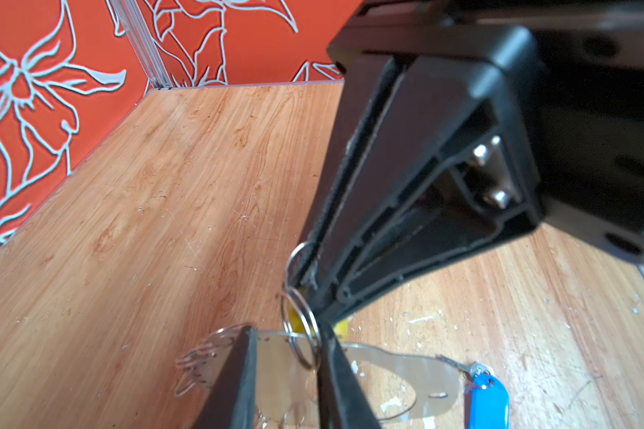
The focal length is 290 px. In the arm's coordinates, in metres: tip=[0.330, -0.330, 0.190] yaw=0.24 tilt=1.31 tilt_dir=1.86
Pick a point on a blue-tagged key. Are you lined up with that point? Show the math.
Blue-tagged key: at (487, 404)
Spot straight below the gripper: (283, 343)
Gap right in the picture: about 0.112 m
Gap up in the picture: about 0.010 m, after correcting for the viewing angle (in raw pixels, the point is below the landing spot)
Picture right, in the arm's axes = (cos(yaw), sin(yaw)) = (cos(0.24), sin(0.24)) = (0.971, 0.238)
Picture up, in the arm's axes = (-sin(yaw), cos(yaw)) = (-0.238, 0.971)
Move = gap right * picture right + gap up * picture up = 0.112 * (0.971, 0.238) + 0.010 * (-0.238, 0.971) = (0.106, 0.036) m
New position = tip + move = (0.330, -0.330) + (0.106, 0.036) = (0.436, -0.294) m
Distance to move = sqrt(0.106^2 + 0.036^2) = 0.112 m
Lined up (within 0.02 m)? 0.112 >= 0.02, so no
